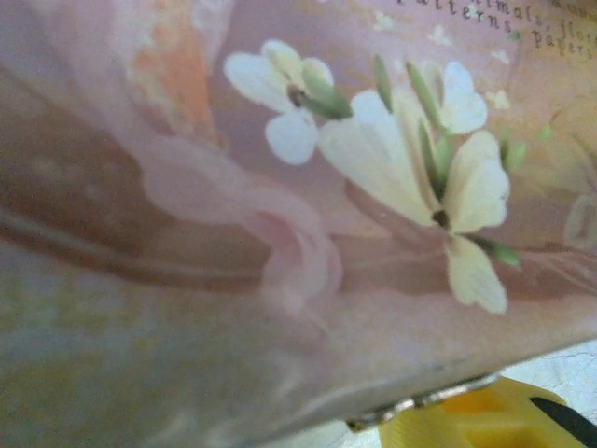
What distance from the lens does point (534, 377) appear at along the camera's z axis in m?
0.16

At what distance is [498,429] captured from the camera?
5.7 cm

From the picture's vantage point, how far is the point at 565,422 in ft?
0.19

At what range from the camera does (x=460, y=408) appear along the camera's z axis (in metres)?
0.07

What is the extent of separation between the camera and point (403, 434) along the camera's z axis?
67 mm

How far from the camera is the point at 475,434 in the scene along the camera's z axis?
5.8 centimetres

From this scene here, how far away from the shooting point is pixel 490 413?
0.06 metres

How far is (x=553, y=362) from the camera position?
0.17 m
